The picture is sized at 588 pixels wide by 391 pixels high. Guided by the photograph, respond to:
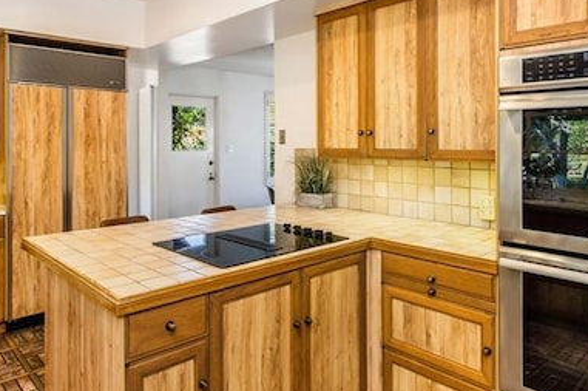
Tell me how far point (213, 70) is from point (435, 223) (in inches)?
191

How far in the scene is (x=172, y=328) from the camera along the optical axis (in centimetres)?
154

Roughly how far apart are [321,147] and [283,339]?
1.49 metres

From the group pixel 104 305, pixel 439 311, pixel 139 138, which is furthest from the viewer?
pixel 139 138

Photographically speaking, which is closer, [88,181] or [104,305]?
[104,305]

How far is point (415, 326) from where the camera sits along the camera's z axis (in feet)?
7.29

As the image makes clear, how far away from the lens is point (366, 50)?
2.71 m

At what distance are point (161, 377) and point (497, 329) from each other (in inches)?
52.3

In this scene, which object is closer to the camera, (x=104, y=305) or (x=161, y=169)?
(x=104, y=305)

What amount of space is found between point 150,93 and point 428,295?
3.50 m

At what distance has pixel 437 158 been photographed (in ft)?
8.04

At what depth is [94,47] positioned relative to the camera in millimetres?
3689

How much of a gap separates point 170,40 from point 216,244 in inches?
87.2

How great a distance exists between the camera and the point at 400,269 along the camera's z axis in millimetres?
2253

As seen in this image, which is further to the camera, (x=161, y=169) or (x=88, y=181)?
(x=161, y=169)

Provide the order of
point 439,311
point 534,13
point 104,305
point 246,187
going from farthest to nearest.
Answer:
point 246,187 > point 439,311 > point 534,13 > point 104,305

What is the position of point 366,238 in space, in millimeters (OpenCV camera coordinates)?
(360, 207, 2322)

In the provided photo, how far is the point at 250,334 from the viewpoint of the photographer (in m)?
1.81

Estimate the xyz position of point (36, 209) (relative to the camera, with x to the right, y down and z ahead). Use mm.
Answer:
(-2058, 104, 3413)

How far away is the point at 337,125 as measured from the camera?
295cm

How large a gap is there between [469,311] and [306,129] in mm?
1811

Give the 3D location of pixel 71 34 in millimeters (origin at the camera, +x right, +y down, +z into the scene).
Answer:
(-1841, -1328, 3405)

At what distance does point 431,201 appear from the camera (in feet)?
9.12
